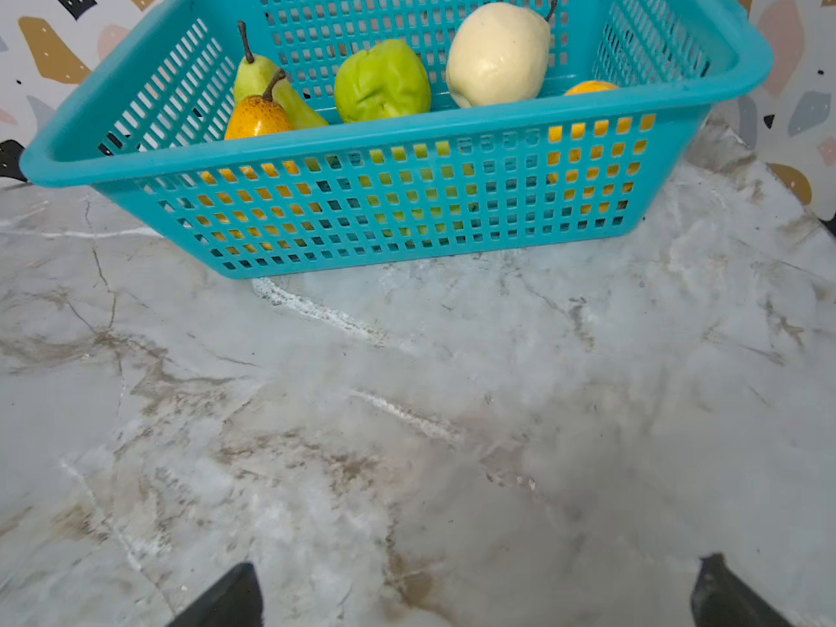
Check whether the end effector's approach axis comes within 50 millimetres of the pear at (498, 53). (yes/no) No
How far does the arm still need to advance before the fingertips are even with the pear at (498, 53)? 0.294 metres
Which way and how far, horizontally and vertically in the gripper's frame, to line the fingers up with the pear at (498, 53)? Right: 0.011 metres, up: 0.115 metres
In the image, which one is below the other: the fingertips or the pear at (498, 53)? The fingertips
